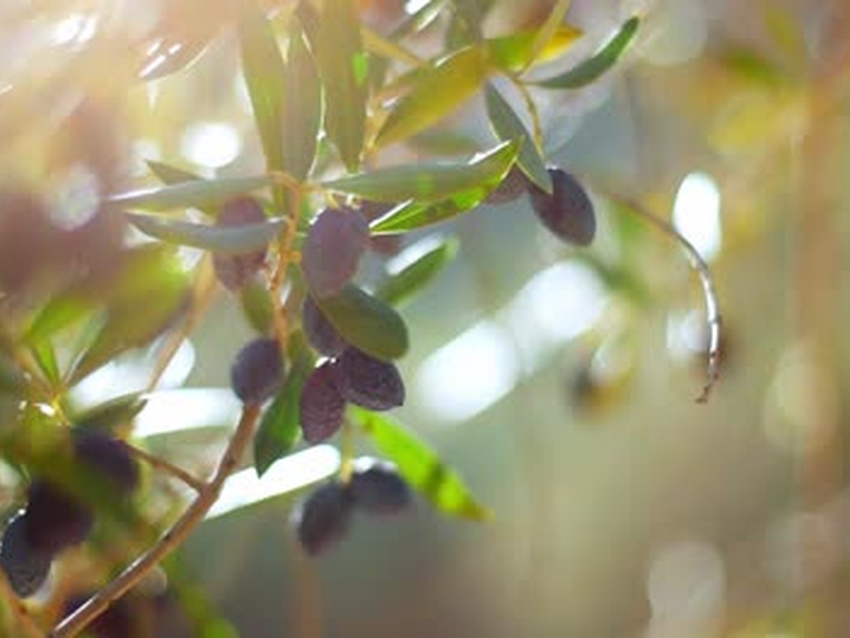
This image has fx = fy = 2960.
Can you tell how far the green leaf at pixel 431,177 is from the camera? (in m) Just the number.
0.650
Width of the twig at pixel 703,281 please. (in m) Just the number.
0.003
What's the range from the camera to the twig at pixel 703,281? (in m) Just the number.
0.735
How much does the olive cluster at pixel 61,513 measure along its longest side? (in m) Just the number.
0.041
